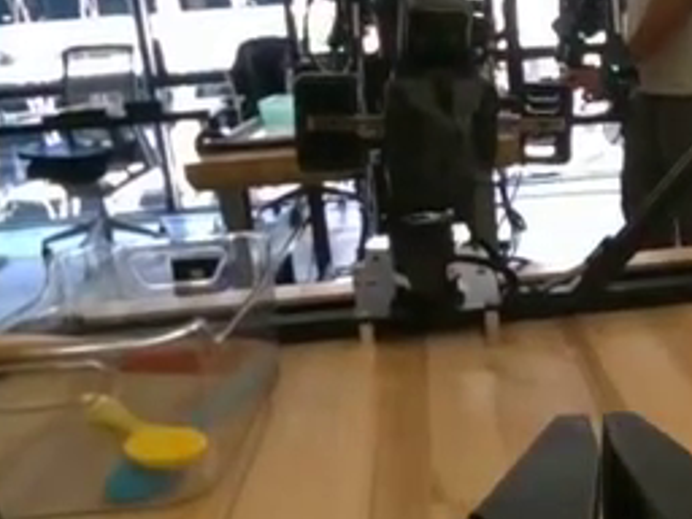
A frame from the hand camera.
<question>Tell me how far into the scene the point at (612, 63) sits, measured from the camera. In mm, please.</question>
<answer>I'd say 2035 millimeters.</answer>
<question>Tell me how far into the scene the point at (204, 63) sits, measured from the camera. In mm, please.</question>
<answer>I'd say 4662 millimeters.</answer>
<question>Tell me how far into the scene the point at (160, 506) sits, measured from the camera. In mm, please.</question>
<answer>I'd say 529 millimeters.</answer>
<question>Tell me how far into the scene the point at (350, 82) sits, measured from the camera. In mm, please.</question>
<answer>I'd say 590 millimeters.</answer>
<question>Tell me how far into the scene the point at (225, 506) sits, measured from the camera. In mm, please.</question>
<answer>I'd say 517 millimeters.</answer>
